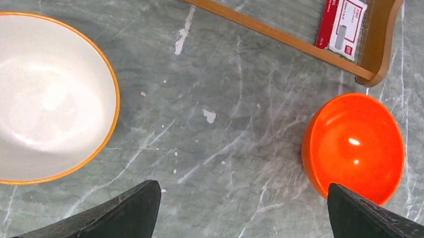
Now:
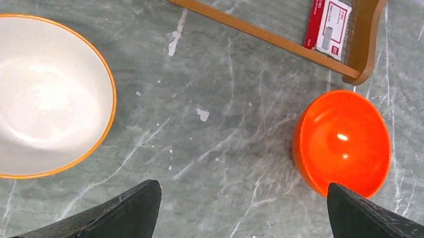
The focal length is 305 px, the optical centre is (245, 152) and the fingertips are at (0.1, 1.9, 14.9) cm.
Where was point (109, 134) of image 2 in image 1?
[113, 136]
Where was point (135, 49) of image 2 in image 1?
[140, 47]
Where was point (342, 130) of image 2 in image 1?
[354, 134]
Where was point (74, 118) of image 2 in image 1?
[77, 120]
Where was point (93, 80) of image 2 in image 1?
[96, 80]
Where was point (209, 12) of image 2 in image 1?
[218, 9]
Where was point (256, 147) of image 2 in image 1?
[264, 150]
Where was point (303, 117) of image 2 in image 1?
[314, 120]
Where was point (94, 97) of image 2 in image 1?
[98, 98]
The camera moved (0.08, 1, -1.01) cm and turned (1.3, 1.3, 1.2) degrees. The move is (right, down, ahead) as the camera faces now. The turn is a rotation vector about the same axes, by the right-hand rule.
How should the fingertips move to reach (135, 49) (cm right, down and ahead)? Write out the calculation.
Match in image 1: (140, 47)
Lens distortion: small
Without the rotation = (140, 47) rotated by (-1.3, -1.3, -1.2) degrees = (131, 56)
Parallax in y = 56 - 49 = 7 px, too small to triangulate
Estimated depth ≈ 28.2 cm
Right of the camera ≈ -10.3 cm
Down from the camera ≈ -9.7 cm
Offset = (right, down, depth) - fingertips = (-10.3, -9.7, 28.2) - (0.1, 1.9, 14.9) = (-10.4, -11.6, 13.3) cm
Between the fingers? no
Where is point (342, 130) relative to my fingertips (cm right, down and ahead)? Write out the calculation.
Match in image 1: (354, 134)
Lens distortion: small
Without the rotation = (354, 134) rotated by (-1.3, -1.3, -1.2) degrees = (346, 139)
Parallax in y = 139 - 130 = 9 px, too small to triangulate
Estimated depth ≈ 32.1 cm
Right of the camera = (x - centre x) * depth / focal length = (342 - 245) * 32.1 / 305 = 10.2 cm
Down from the camera = (y - centre y) * depth / focal length = (130 - 152) * 32.1 / 305 = -2.3 cm
Offset = (right, down, depth) - fingertips = (10.2, -2.3, 32.1) - (0.1, 1.9, 14.9) = (10.1, -4.2, 17.2) cm
Between the fingers? no
